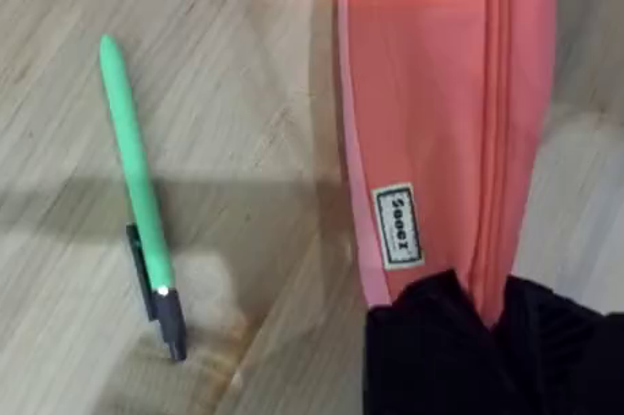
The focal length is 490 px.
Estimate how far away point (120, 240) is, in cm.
22.0
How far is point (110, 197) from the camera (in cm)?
22.0
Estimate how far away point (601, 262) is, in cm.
30.0
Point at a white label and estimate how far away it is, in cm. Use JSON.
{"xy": [394, 197], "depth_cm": 20.0}
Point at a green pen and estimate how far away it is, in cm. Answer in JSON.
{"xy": [147, 238], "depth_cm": 21.6}
